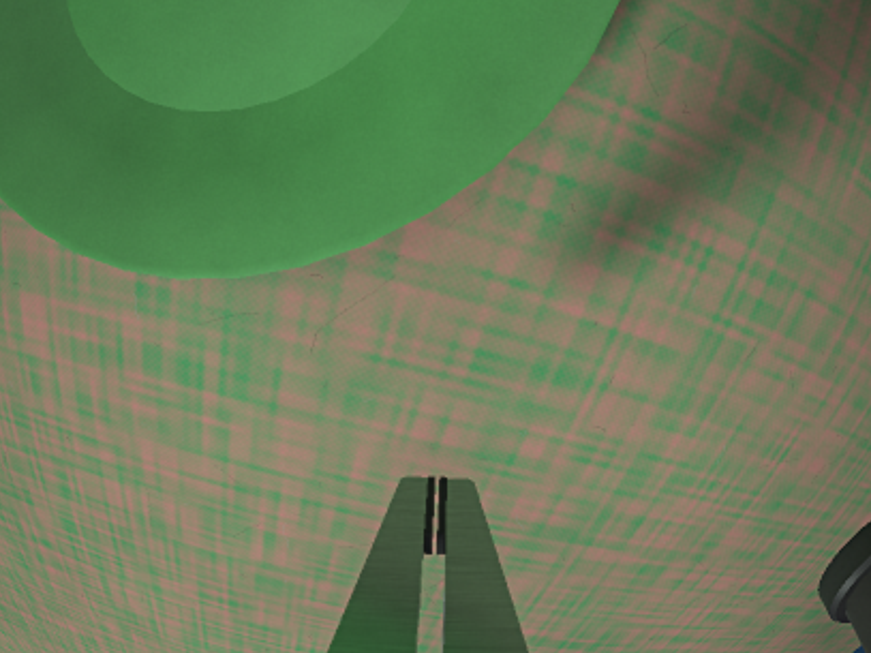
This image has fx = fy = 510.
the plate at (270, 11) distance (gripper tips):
126 mm
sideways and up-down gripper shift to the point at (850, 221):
136 mm to the right, 68 mm up
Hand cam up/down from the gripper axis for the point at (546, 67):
Up
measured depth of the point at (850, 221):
122 mm
